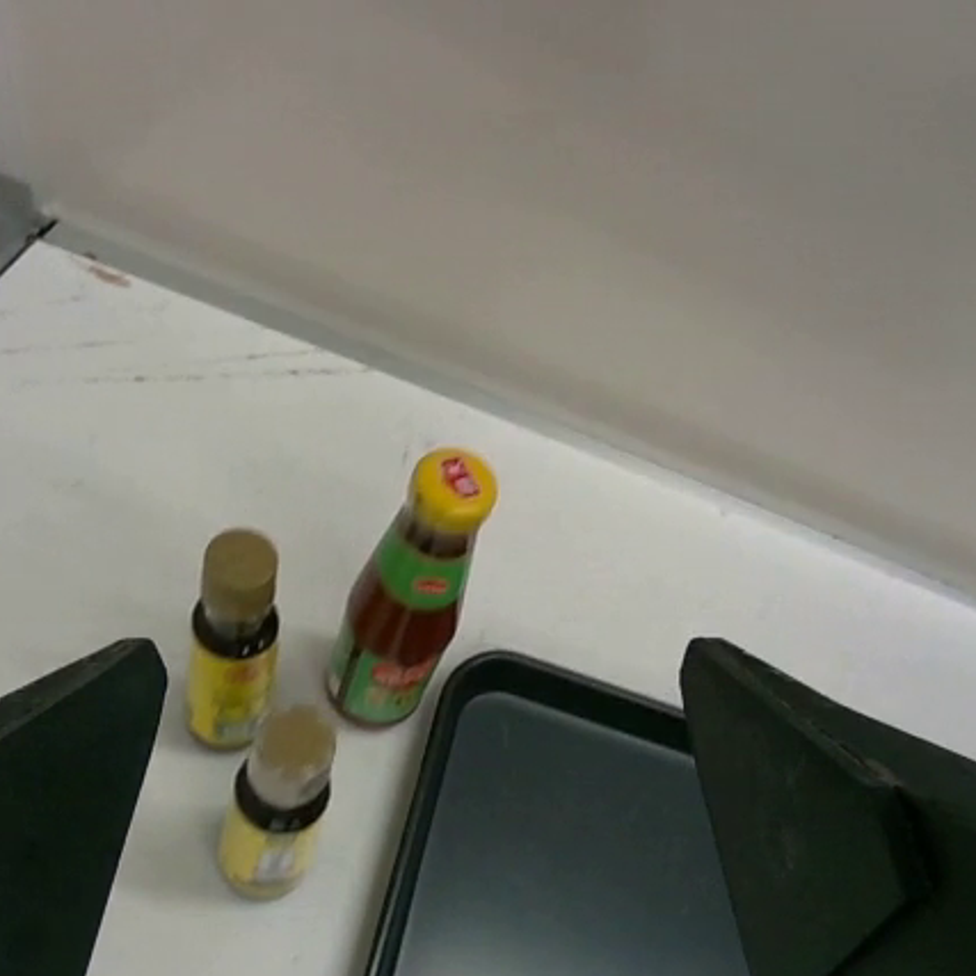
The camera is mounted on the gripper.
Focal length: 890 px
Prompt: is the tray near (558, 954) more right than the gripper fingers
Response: yep

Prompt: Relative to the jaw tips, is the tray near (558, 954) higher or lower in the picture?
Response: lower

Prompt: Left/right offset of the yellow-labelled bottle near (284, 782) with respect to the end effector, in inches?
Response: 2.0 inches left

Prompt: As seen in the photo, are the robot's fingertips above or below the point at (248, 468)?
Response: below

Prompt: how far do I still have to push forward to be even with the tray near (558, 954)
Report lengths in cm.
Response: 4.7 centimetres

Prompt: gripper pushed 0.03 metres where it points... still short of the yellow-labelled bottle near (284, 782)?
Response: yep

